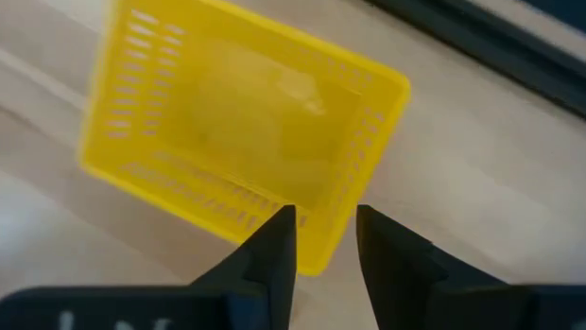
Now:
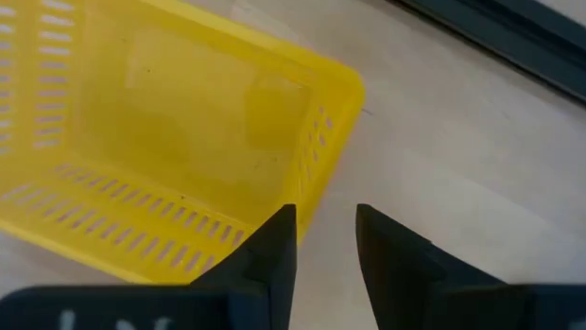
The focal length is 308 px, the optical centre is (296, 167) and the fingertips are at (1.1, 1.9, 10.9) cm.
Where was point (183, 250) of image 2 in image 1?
[253, 218]
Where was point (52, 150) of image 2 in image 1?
[148, 139]
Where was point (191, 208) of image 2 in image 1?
[252, 192]
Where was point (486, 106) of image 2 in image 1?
[499, 114]
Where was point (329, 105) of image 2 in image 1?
[376, 105]
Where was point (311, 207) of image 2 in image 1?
[356, 196]
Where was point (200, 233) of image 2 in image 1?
[264, 208]
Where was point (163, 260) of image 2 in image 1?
[240, 222]
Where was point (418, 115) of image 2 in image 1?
[445, 120]
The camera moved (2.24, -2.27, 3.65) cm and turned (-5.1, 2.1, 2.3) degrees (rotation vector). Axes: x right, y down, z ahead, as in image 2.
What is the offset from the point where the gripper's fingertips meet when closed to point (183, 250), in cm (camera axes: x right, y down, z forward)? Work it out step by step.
Same point in image 1: (253, 218)
Lens distortion: small
Without the rotation = (253, 218) rotated by (5.1, -2.1, -2.3) degrees = (243, 192)
Shift in x = 243 - 183 = 60 px
Pixels from centre = 243 - 296 = -53 px
Depth = (focal length · move right - pixels from centre · move ahead) / shift = (308 · 2.24 - (-53) · 3.65) / 60 = (689.92 - (-193.45)) / 60 = 883.37 / 60 = 14.7 cm
Right of the camera = (x - centre x) · depth / focal length = (183 - 296) · 14.7 / 308 = -5.4 cm
Down from the camera = (y - centre y) · depth / focal length = (250 - 167) · 14.7 / 308 = 4.0 cm
From the fingertips = (right, down, depth) - fingertips = (-5.4, 4.0, 14.7) - (1.1, 1.9, 10.9) = (-6.5, 2.1, 3.8) cm
Between the fingers? no
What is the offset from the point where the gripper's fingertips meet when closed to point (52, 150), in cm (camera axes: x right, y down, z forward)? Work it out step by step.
Same point in image 1: (148, 139)
Lens distortion: small
Without the rotation = (148, 139) rotated by (5.1, -2.1, -2.3) degrees = (130, 117)
Shift in x = 130 - 52 = 78 px
Pixels from centre = 130 - 296 = -166 px
Depth = (focal length · move right - pixels from centre · move ahead) / shift = (308 · 2.24 - (-166) · 3.65) / 78 = (689.92 - (-605.9)) / 78 = 1295.82 / 78 = 16.6 cm
Right of the camera ≈ -13.4 cm
Down from the camera ≈ -0.9 cm
From the fingertips = (right, down, depth) - fingertips = (-13.4, -0.9, 16.6) - (1.1, 1.9, 10.9) = (-14.5, -2.8, 5.7) cm
Between the fingers? no
